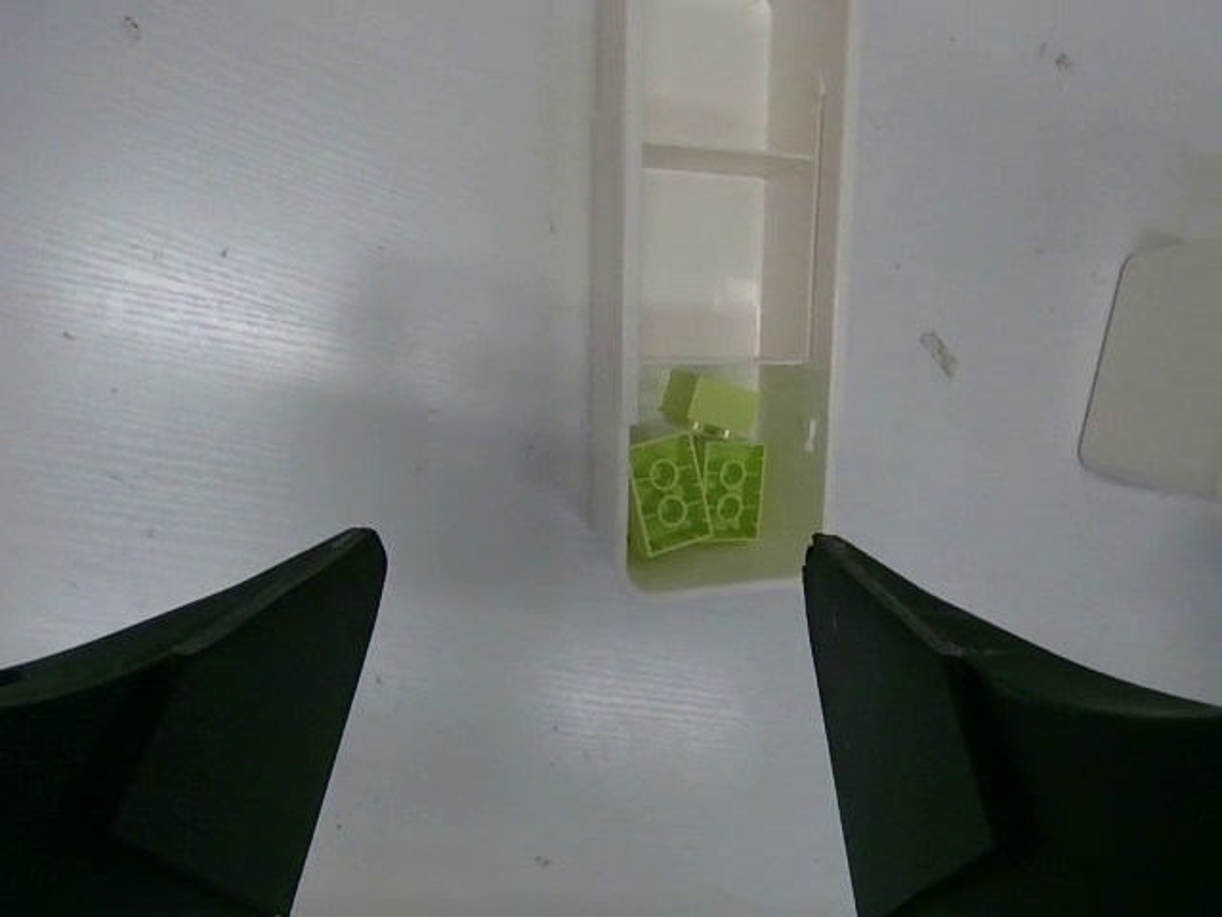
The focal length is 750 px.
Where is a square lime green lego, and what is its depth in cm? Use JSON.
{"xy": [732, 469], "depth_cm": 33.7}
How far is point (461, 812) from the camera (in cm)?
36.2
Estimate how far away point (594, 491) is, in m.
0.351
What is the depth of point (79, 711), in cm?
6.7
